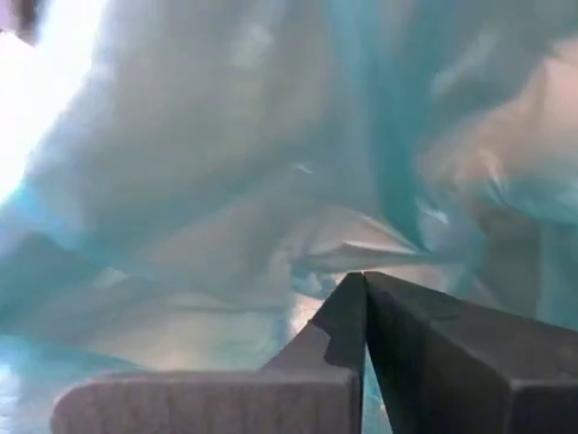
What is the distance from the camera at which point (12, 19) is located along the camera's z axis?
5.06 inches

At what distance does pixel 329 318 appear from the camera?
0.227ft

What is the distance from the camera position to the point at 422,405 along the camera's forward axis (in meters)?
0.061

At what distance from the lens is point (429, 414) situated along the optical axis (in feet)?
0.193

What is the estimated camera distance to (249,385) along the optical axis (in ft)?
0.113

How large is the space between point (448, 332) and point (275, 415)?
30 mm

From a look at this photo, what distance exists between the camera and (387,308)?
0.248 feet

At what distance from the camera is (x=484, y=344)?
4.8 centimetres

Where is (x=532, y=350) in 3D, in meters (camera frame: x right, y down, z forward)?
(0.030, 0.016, 0.044)

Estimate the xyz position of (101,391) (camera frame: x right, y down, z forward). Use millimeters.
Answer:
(-16, 15, 35)

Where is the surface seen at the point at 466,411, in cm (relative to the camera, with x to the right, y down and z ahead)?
(2.3, 2.5, 4.7)

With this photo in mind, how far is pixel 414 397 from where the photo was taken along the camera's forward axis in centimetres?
6.4

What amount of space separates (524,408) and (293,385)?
0.078 ft

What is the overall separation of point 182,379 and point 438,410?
1.56 inches

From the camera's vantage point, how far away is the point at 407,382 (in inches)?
2.63
